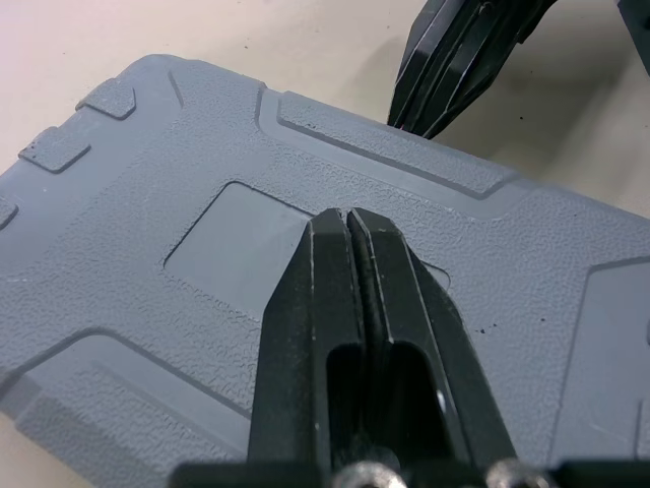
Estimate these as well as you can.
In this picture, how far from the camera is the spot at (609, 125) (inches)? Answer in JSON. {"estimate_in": 7.1}
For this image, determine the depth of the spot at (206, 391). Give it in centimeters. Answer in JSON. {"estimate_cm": 8.3}
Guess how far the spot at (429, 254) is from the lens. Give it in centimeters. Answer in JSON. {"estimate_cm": 10.0}
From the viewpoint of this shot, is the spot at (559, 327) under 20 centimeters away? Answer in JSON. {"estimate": true}
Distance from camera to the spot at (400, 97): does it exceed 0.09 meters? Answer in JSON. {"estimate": true}
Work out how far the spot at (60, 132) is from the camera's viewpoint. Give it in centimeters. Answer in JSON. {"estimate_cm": 13.0}
